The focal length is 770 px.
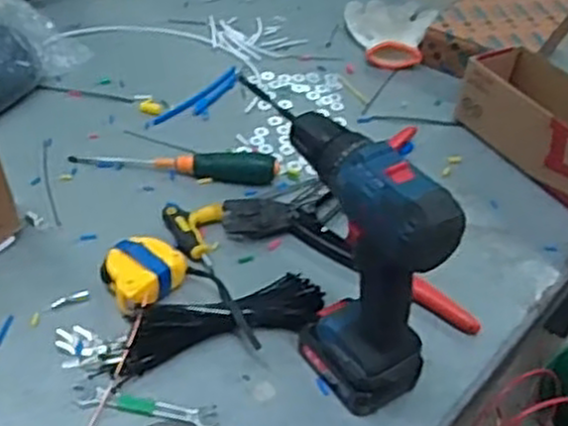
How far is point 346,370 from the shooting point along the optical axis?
611mm

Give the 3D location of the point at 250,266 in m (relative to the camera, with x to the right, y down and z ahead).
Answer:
(-0.033, 0.051, 0.735)

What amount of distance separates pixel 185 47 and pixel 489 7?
1.359 feet

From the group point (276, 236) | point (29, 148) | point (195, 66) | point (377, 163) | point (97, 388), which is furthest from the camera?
point (195, 66)

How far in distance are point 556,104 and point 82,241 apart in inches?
21.83

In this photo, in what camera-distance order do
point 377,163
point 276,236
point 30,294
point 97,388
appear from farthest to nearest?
point 276,236
point 30,294
point 97,388
point 377,163

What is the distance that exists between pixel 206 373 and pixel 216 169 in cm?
25.8

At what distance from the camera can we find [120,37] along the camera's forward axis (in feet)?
3.355

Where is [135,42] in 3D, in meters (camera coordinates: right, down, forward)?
(-0.200, -0.230, 1.020)

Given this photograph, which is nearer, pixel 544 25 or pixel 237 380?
pixel 237 380

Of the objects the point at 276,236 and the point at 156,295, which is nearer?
the point at 156,295

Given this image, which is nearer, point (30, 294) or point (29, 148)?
point (30, 294)

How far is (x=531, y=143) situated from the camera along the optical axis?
84.5 centimetres

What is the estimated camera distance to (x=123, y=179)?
82.1 cm

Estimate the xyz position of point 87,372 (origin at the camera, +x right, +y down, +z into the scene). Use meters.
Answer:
(-0.163, 0.133, 0.627)

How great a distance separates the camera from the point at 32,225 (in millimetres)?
754

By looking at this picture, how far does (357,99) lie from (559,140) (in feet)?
0.837

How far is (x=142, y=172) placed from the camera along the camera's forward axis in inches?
32.55

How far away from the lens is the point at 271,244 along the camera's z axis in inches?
29.62

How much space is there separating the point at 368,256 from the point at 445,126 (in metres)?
0.410

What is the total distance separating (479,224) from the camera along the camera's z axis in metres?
0.799

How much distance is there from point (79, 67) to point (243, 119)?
0.231 m

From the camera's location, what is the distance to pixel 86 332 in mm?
656
